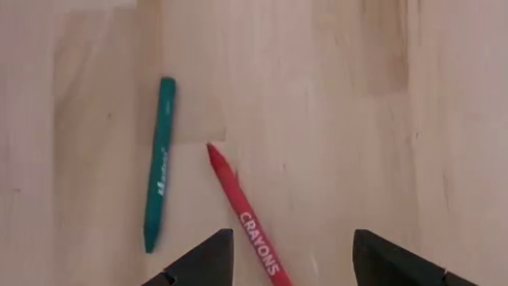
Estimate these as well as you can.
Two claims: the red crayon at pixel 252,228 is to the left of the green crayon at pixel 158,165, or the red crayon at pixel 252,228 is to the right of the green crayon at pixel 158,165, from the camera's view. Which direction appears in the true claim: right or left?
right
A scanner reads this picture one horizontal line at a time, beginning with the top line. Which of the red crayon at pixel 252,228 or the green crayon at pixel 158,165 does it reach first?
the green crayon
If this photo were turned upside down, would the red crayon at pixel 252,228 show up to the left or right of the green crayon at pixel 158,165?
left
